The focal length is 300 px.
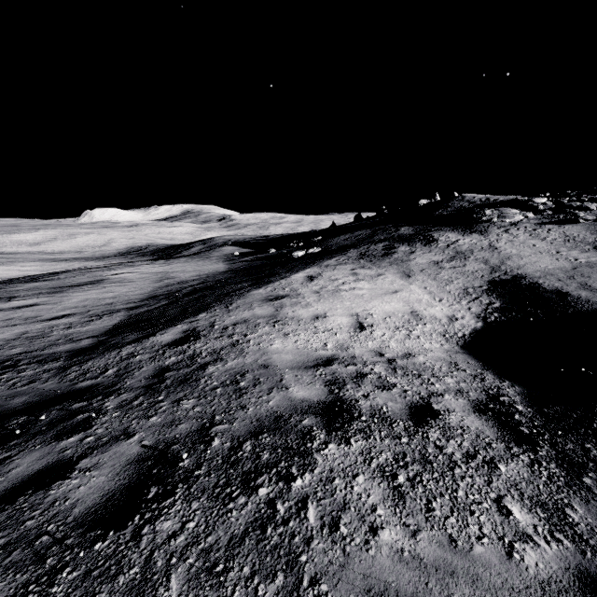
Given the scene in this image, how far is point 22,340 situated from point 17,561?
24.7 feet

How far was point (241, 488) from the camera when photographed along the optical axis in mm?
2510

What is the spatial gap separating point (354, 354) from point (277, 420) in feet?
9.48

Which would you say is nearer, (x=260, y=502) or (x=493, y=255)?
(x=260, y=502)

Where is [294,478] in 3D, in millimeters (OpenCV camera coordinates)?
(-36, 1552, 2580)

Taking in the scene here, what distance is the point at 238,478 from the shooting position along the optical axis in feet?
8.61

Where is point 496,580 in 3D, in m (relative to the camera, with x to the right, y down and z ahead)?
(1.20, 1.71, 1.81)

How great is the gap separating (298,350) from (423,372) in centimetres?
229

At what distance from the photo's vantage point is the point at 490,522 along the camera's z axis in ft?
7.30

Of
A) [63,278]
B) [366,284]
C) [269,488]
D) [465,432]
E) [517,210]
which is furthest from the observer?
[517,210]

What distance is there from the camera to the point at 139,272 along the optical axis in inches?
740

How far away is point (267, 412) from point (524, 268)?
13.8 m

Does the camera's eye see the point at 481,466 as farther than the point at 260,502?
Yes

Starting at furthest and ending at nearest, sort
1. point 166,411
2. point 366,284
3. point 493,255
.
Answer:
point 493,255, point 366,284, point 166,411

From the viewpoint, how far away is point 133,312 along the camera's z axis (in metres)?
9.86

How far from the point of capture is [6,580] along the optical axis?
1911 millimetres

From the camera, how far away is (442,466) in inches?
111

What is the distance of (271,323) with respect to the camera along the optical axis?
713cm

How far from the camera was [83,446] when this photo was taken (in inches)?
127

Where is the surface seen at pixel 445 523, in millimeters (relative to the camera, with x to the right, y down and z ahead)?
(1075, 1648, 2184)

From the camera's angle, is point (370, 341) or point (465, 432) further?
point (370, 341)

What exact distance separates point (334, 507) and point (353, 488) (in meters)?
0.25

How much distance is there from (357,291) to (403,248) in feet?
26.1
